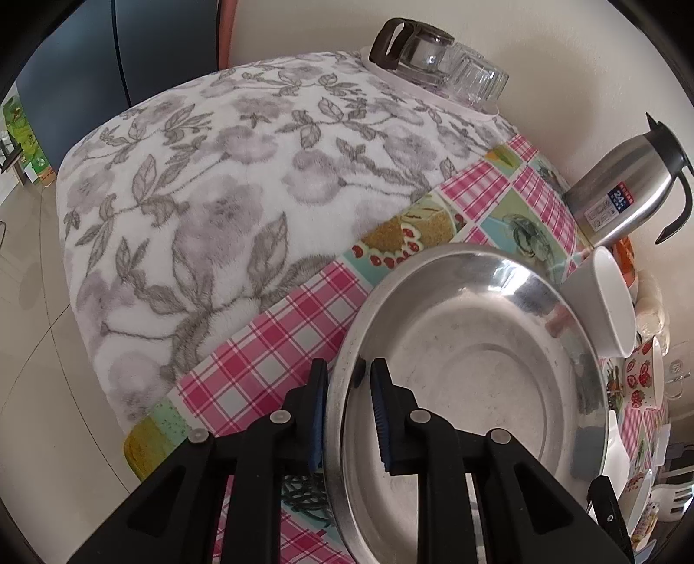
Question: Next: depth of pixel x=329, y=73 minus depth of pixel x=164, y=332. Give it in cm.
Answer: roughly 14.8 cm

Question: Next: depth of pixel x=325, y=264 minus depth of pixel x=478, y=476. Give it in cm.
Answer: roughly 9.9 cm

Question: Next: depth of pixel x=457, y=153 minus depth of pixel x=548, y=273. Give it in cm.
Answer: roughly 3.5 cm

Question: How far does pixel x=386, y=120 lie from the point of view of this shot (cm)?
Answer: roughly 24.3 cm

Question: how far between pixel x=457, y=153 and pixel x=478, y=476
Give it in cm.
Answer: roughly 30.3 cm

